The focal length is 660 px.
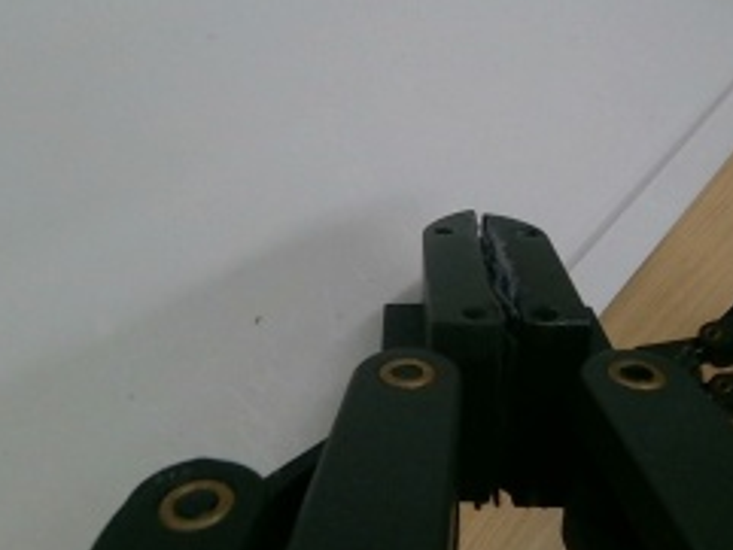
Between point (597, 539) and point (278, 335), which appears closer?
point (597, 539)

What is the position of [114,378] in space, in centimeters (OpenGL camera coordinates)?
(-3.5, -1.4, -9.3)

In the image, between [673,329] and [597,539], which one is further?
[673,329]

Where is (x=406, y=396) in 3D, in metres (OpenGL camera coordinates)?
(0.004, -0.013, -0.069)

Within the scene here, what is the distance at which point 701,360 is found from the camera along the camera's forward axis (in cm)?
23.3

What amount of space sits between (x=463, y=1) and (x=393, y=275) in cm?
6.7

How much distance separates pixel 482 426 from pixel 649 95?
0.10m

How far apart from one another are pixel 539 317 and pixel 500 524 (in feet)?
0.71

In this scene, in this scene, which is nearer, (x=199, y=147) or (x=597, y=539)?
(x=597, y=539)

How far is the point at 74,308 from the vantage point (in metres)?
0.10

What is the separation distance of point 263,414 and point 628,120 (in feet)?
0.32

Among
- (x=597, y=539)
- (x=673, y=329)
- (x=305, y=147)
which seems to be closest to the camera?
(x=597, y=539)

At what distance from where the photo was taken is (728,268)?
0.36 m

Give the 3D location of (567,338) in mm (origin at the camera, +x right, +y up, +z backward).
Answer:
(24, -8, -77)

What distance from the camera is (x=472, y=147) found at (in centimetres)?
12.4

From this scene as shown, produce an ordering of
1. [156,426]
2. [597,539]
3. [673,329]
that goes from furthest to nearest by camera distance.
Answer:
[673,329] > [156,426] > [597,539]

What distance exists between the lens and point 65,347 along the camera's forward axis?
0.305 ft

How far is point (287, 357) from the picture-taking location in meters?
0.10

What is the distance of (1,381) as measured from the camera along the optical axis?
8.9cm

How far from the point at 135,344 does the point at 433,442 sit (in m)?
0.05

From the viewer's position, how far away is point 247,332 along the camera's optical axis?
10.1cm

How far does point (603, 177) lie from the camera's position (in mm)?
129
